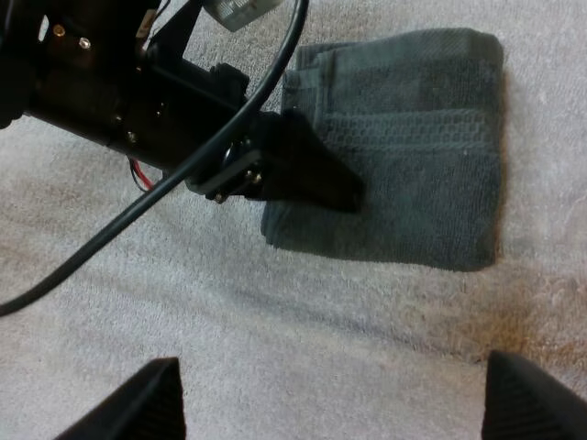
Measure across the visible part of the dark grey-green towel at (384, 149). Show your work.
Actual size: about 15.0 cm
Endpoints: (376, 260), (393, 38)
Size in the image = sqrt((393 - 376)^2 + (260 - 38)^2) = 223 px
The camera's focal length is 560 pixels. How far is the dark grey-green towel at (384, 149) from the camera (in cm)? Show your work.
Depth = focal length * actual size / size in the image = 560 * 15.0 / 223 = 37.7 cm
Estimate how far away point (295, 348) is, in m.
0.385
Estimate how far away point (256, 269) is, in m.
0.404
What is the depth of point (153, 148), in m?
0.285
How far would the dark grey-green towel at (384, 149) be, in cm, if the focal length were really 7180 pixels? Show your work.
Depth = focal length * actual size / size in the image = 7180 * 15.0 / 223 = 483.0 cm
